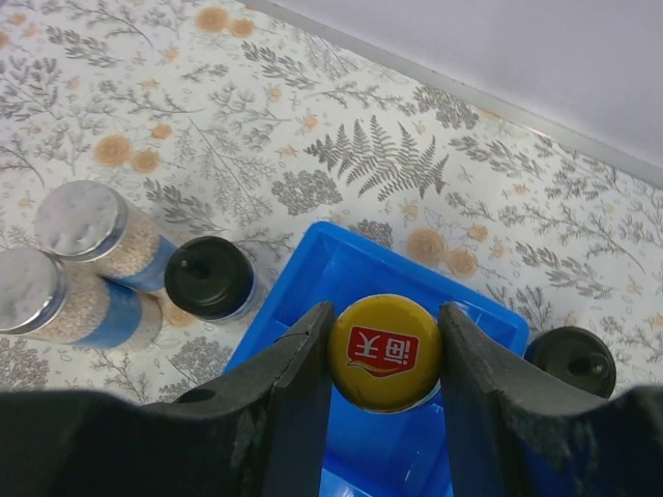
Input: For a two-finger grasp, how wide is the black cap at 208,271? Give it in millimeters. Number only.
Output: 65
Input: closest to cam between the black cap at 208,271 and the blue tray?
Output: black cap
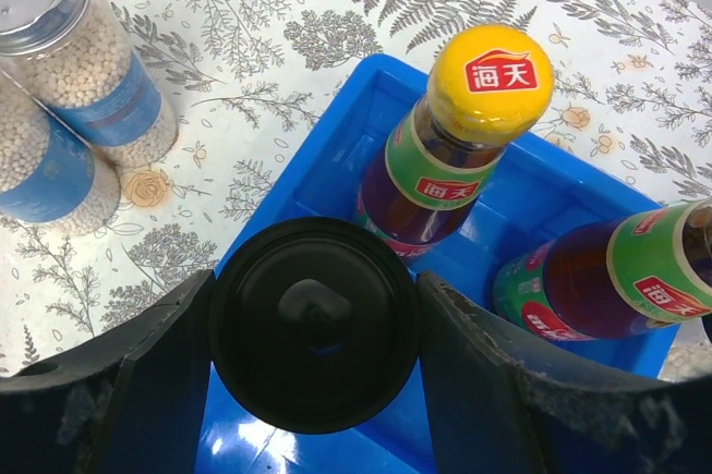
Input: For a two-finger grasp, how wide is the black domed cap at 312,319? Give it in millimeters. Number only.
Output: 57
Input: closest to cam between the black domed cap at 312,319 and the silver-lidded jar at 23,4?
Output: black domed cap
